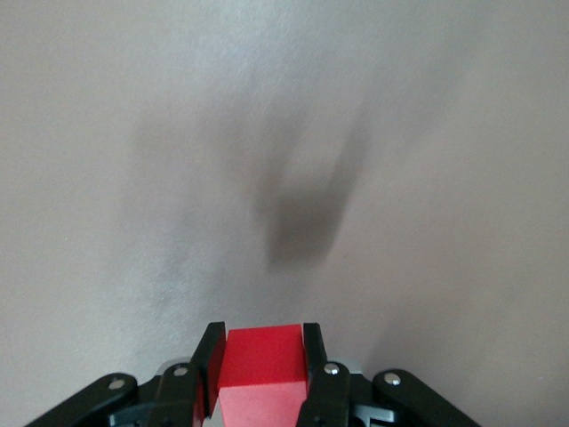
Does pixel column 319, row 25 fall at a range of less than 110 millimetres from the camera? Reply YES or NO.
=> NO
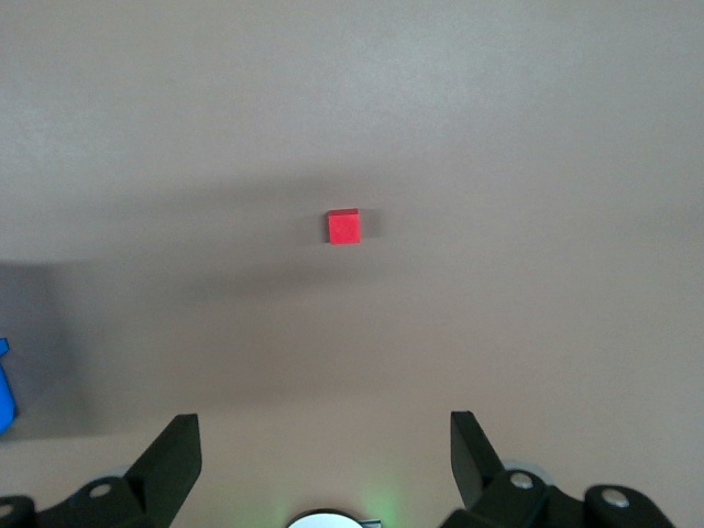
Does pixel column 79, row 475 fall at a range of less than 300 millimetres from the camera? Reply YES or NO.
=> NO
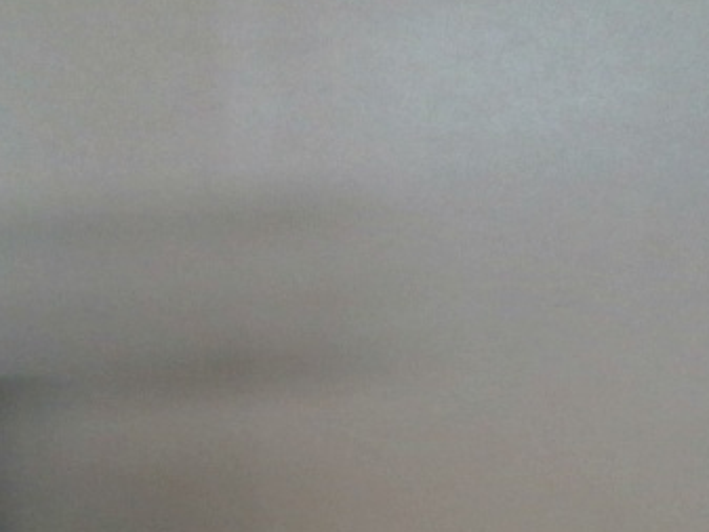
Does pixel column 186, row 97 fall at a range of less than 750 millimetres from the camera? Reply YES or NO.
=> YES
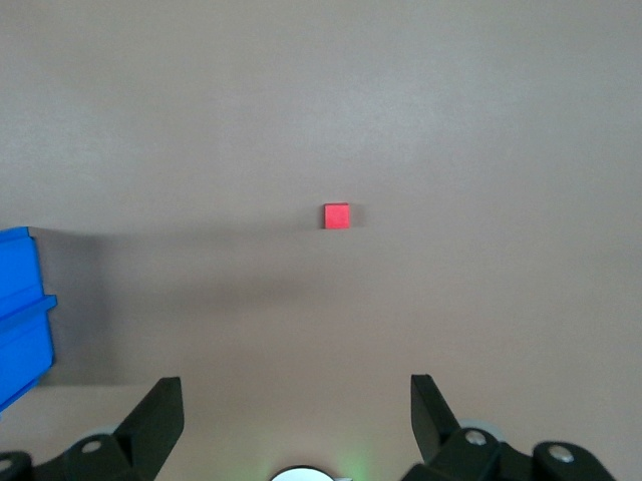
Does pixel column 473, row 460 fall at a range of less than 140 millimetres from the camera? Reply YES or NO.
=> YES
